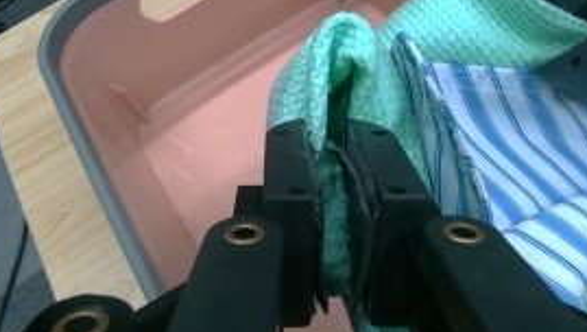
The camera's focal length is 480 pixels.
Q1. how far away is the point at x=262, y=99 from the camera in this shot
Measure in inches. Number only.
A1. 11.4

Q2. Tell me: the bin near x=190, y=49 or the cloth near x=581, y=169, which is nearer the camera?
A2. cloth

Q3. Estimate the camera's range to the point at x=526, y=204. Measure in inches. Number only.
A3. 4.3

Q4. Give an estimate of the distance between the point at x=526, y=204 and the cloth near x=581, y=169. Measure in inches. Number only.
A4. 0.9

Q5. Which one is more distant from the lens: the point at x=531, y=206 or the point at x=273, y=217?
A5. point at x=531, y=206

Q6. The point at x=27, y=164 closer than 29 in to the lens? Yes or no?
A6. yes

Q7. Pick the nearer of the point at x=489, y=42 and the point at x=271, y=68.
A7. point at x=489, y=42

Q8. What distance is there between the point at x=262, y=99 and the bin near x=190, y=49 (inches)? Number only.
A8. 2.1

